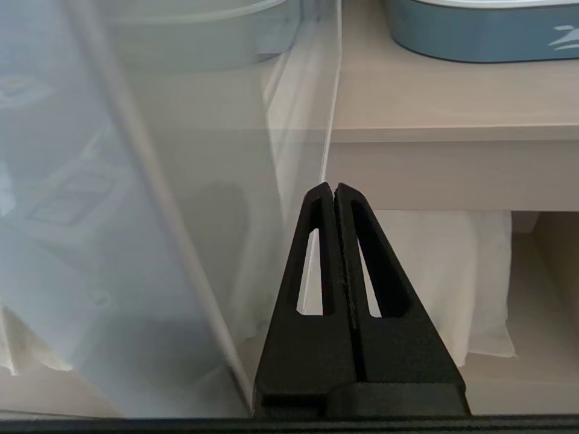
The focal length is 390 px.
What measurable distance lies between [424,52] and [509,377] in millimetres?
556

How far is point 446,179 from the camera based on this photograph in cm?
36.4

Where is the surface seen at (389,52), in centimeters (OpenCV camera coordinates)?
(11.2, -18.5, 43.9)

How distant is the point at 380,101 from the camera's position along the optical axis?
0.362 m

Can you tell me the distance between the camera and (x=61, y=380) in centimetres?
85.5

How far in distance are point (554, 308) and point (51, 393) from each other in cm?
110.9

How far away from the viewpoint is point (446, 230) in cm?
53.4

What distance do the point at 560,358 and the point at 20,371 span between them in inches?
39.51

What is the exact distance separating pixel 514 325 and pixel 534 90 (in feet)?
1.679

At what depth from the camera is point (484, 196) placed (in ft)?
1.234

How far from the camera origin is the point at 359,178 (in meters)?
0.372

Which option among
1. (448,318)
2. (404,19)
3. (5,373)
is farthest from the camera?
(5,373)

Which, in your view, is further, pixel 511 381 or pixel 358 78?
pixel 511 381

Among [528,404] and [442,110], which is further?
[528,404]

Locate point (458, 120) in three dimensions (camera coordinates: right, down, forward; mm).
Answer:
(143, -82, 328)

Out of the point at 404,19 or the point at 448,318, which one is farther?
the point at 448,318

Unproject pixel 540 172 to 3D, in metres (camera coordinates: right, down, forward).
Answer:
(0.228, -0.040, 0.348)

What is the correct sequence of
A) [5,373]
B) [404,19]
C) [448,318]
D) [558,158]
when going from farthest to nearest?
1. [5,373]
2. [448,318]
3. [404,19]
4. [558,158]

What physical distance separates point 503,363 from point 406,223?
0.349 metres

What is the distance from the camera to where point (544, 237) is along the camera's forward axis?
2.637ft

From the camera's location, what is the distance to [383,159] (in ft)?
1.160

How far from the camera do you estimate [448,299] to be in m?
0.616

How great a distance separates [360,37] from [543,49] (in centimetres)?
19.8
